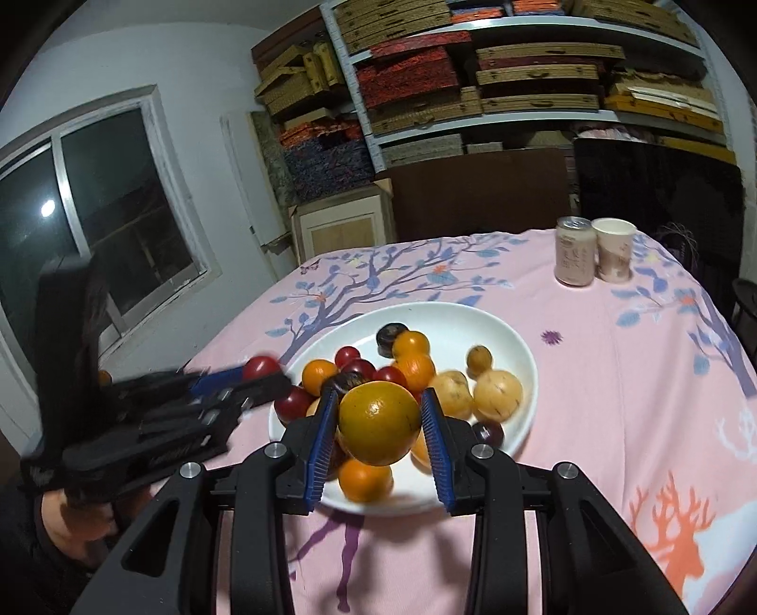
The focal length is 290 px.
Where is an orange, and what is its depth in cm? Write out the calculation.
Location: (319, 370)
Edges: (305, 389), (328, 361)
Size in the image = √((328 - 305)² + (389 - 361)²) = 36 px
Actual size ≈ 3.5 cm
Distance = focal length · actual size / size in the image = 290 · 3.5 / 36 = 28.2 cm
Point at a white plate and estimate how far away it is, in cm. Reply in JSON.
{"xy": [453, 327], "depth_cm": 33.1}
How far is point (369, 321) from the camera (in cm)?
36.8
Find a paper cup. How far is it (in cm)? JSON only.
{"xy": [616, 233], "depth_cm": 28.6}
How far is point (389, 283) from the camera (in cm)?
52.2
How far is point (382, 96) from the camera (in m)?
0.987
